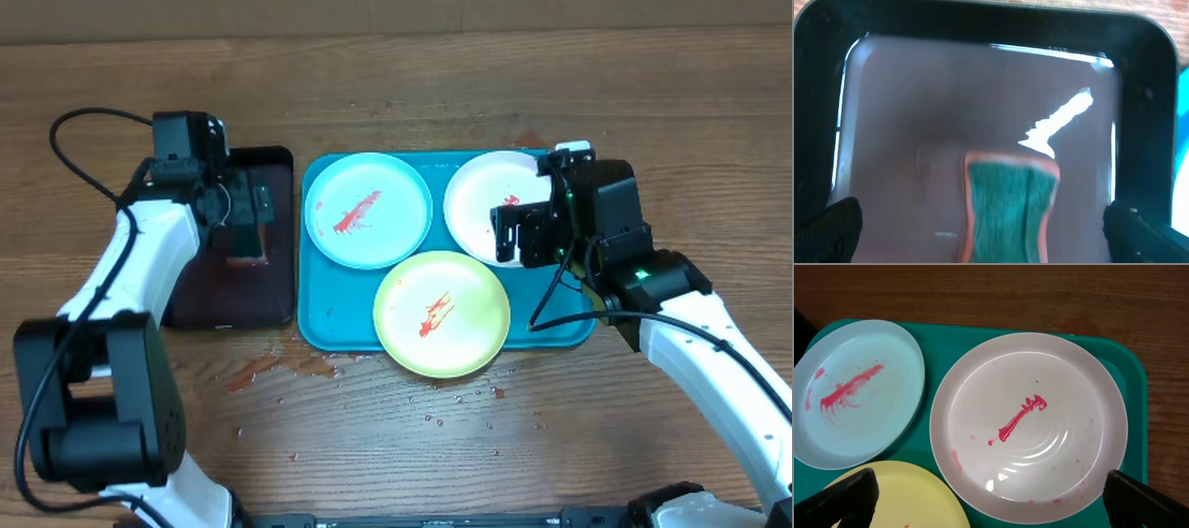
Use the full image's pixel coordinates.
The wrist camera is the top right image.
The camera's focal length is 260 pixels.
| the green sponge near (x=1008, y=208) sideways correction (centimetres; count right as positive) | +1.4 |
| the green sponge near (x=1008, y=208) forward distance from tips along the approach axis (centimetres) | 2.8 |
